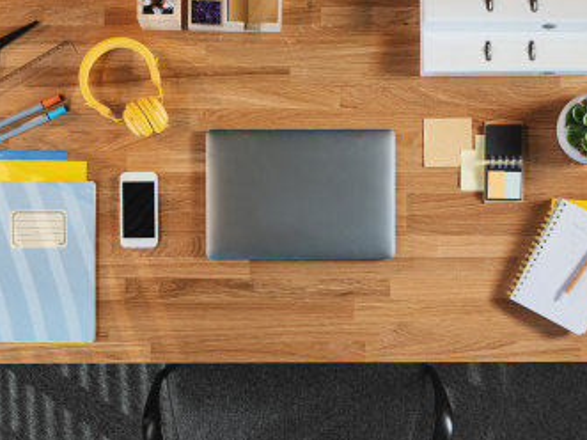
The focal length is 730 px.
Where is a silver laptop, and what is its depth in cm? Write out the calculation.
Position in the image: (300, 194)
Edge pixels: (206, 194), (394, 194)
Size in the image = 394 - 206 = 188 px
Physical size ≈ 34.1 cm
Distance = focal length * physical size / size in the image = 730 * 34.1 / 188 = 132.4 cm
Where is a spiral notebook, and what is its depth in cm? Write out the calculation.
Position in the image: (38, 261)
Edge pixels: (36, 341), (41, 181)
Size in the image = sqrt((41 - 36)^2 + (341 - 181)^2) = 160 px
Physical size ≈ 29.6 cm
Distance = focal length * physical size / size in the image = 730 * 29.6 / 160 = 135.1 cm
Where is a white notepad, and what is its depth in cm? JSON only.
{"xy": [566, 263], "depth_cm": 134.1}
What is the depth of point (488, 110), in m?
1.375
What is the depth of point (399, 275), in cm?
137.2
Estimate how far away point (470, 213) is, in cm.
137.3
